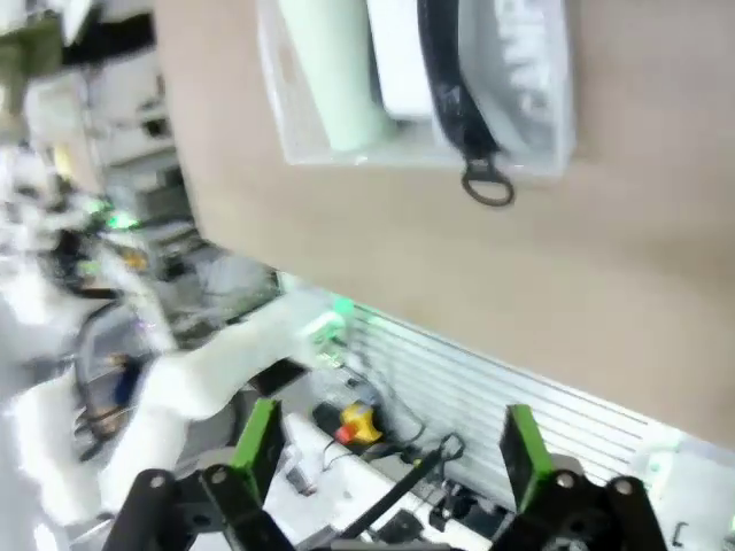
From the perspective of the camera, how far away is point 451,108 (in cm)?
21.0

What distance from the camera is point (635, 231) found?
23.0 cm

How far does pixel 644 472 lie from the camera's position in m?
0.503

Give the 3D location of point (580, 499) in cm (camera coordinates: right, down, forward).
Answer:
(5.5, 5.3, 8.5)

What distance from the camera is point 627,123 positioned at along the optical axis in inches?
7.94

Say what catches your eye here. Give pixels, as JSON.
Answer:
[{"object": "basket", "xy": [402, 156]}]

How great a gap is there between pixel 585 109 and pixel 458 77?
0.088 meters

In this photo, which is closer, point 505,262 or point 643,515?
point 643,515

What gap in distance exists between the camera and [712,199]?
0.605 feet

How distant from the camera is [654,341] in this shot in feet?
0.826

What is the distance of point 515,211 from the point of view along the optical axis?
284 mm

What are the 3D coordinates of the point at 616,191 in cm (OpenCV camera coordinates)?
(16.3, -6.3, 22.8)

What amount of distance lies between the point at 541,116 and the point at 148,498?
258 millimetres

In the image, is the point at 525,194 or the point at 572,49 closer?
the point at 572,49

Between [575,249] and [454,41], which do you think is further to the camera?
[575,249]

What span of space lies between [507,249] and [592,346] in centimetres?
10.2

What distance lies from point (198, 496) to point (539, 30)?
25.6 cm

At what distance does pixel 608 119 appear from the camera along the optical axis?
20.9 centimetres
